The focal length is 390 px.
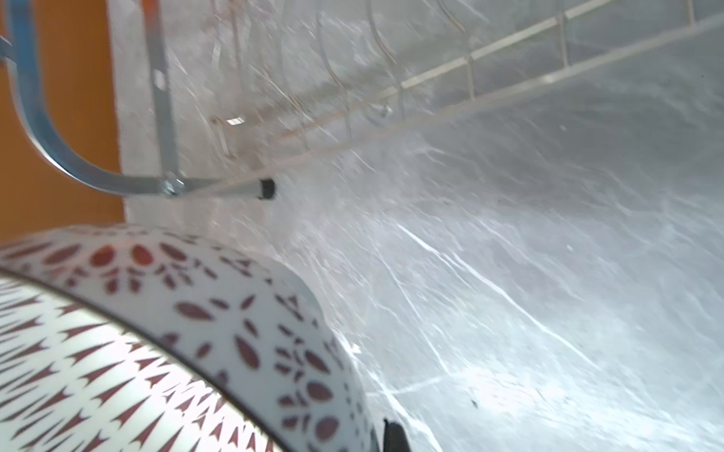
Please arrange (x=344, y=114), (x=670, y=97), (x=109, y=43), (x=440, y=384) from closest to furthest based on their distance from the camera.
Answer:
1. (x=670, y=97)
2. (x=440, y=384)
3. (x=344, y=114)
4. (x=109, y=43)

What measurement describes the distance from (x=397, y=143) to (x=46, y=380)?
0.188m

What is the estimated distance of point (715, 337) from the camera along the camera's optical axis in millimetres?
148

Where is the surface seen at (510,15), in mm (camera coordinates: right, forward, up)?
(73, 186, 96)

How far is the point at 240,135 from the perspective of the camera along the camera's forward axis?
1.113 ft

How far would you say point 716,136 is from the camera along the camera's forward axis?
0.467ft

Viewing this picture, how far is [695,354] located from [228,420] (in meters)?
0.181

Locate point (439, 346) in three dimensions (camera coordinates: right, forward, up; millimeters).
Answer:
(46, 228, -67)

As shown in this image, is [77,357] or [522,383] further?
[522,383]

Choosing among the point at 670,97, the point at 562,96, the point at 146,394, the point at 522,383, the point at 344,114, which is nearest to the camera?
the point at 146,394

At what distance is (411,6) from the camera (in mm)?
221

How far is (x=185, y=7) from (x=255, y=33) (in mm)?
119

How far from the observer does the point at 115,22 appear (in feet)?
1.610

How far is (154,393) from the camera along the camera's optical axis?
131 millimetres

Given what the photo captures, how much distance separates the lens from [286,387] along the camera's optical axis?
0.065m

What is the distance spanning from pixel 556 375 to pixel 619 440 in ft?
0.112

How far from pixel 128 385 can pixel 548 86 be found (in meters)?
0.202

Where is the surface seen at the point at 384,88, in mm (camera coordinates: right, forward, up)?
(14, 237, 79)

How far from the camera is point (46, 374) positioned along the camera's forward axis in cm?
11.1

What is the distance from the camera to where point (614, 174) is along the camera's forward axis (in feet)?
0.540

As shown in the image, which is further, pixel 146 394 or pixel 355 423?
pixel 146 394

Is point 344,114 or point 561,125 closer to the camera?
point 561,125

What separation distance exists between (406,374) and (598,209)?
0.144m
